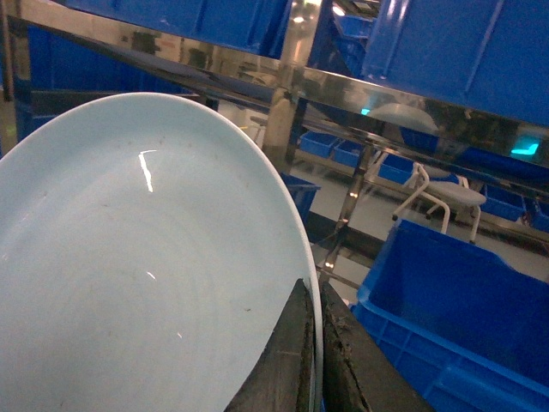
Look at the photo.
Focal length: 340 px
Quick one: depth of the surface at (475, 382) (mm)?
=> 346 mm
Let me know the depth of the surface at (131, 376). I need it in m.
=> 0.117 m
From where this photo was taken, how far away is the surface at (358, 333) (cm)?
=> 7.6 cm
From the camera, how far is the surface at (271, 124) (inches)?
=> 18.5 in
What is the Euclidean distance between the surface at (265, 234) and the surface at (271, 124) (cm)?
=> 38.0 cm
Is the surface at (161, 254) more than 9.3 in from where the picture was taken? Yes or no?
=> no
